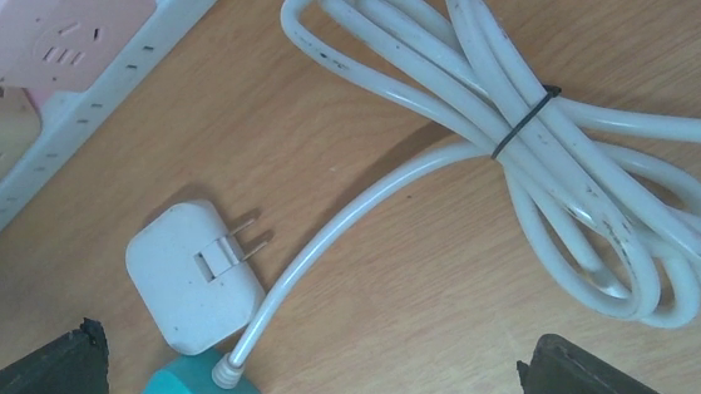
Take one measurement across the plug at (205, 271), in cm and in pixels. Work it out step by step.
True size ≈ 6.5 cm
Edges: (169, 210), (239, 329)
Apparent size = √((239 - 169)² + (329 - 210)²) = 138 px
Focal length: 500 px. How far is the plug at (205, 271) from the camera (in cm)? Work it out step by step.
Depth = focal length · true size / apparent size = 500 · 6.5 / 138 = 23.6 cm
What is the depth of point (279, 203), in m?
0.228
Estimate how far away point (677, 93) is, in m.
0.164
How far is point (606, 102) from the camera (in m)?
0.173
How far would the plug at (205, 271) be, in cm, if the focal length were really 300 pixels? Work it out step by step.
Depth = focal length · true size / apparent size = 300 · 6.5 / 138 = 14.1 cm
